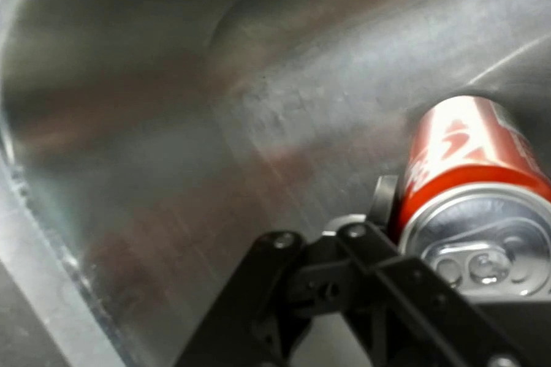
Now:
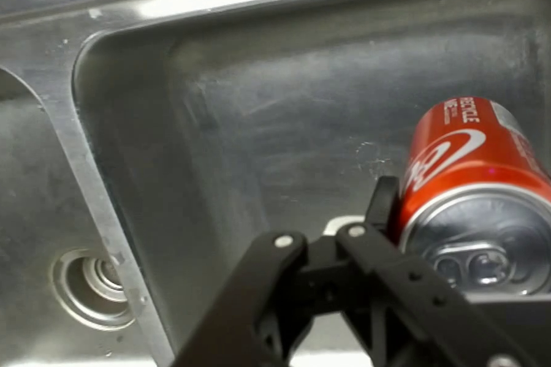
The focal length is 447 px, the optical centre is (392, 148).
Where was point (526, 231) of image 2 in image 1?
moved
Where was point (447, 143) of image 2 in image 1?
moved
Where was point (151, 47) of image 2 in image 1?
[174, 33]
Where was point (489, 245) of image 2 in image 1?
moved
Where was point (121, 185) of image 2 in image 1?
[152, 337]
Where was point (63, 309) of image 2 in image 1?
out of view
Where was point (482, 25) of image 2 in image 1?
out of view
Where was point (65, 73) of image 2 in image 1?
out of view
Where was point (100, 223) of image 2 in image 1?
out of view
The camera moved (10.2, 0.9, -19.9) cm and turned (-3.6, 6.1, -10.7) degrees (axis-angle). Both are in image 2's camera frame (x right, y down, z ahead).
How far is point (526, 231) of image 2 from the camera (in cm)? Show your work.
In image 1: it moved, so can't triangulate
Depth by eye ≈ 13.3 cm
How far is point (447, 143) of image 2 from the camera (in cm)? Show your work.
In image 1: it moved, so can't triangulate
Depth by eye ≈ 16.0 cm
